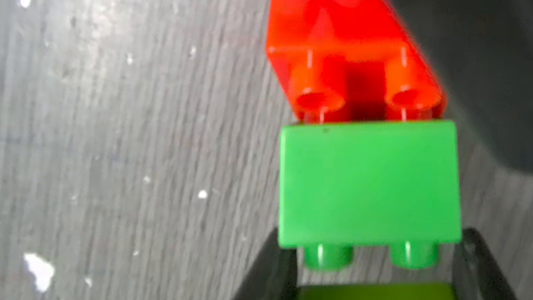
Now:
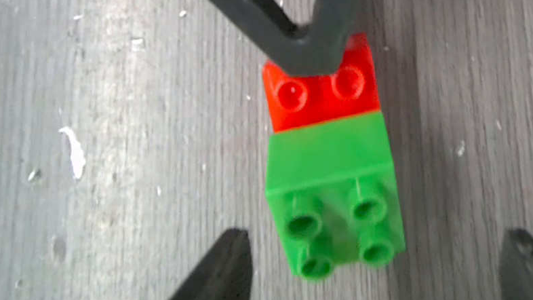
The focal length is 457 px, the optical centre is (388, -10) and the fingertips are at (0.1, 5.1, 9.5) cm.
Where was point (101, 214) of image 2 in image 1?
[51, 61]
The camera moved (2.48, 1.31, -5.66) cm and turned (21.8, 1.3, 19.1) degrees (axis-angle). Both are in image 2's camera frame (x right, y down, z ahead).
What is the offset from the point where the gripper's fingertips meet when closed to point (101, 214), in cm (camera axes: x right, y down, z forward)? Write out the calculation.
Same point in image 1: (51, 61)
Lens distortion: small
Without the rotation = (51, 61) rotated by (-21.8, -1.3, -19.1) degrees = (46, 405)
Disparity in y = 405 - 214 = 191 px
Pixels from centre = 405 - (-10) = 415 px
Depth = (focal length * move down - pixels from centre * move ahead) / disparity = (457 * 1.31 - 415 * (-5.66)) / 191 = (598.67 - (-2348.9)) / 191 = 2947.57 / 191 = 15.4 cm
Right of the camera ~ -9.7 cm
Down from the camera ~ 7.0 cm
Offset = (right, down, depth) - fingertips = (-9.7, 7.0, 15.4) - (0.1, 5.1, 9.5) = (-9.8, 1.9, 5.9) cm
Between the fingers? no
